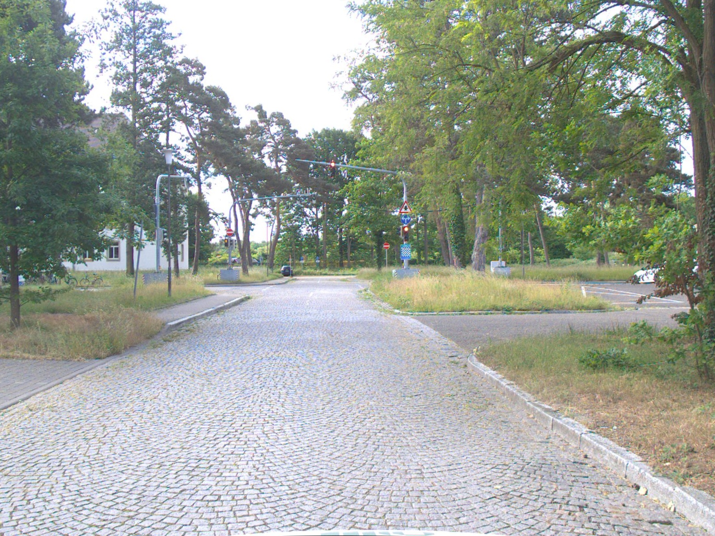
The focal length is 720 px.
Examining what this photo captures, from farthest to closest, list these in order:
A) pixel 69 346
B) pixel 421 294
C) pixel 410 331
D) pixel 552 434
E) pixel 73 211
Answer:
pixel 421 294, pixel 410 331, pixel 73 211, pixel 69 346, pixel 552 434

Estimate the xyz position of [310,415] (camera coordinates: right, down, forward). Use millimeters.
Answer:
(-483, 1441, 7411)

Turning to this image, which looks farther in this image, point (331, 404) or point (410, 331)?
point (410, 331)

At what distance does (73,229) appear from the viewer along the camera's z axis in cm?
1411

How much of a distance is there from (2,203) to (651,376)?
12312mm

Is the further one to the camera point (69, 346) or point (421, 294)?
point (421, 294)

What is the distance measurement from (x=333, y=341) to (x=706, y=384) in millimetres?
7689

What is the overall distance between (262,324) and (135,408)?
10626mm

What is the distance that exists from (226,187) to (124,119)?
1082 centimetres

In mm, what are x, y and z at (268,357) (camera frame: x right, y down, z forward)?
(-1461, 1393, 11817)

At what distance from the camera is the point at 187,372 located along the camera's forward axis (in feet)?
34.9

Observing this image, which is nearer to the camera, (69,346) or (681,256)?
(681,256)

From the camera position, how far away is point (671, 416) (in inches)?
250

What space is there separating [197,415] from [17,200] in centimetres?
844

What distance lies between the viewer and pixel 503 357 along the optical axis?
10.6 m

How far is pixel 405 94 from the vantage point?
38.7 feet

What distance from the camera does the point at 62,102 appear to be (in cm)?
1581

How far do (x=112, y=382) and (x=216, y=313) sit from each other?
561 inches

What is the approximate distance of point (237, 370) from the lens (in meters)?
10.5

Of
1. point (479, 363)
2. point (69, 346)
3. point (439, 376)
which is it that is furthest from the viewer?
point (69, 346)

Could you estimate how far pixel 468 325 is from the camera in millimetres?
17863

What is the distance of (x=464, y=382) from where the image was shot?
31.9 feet

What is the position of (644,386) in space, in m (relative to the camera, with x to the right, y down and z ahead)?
(3.11, 1.22, 7.90)
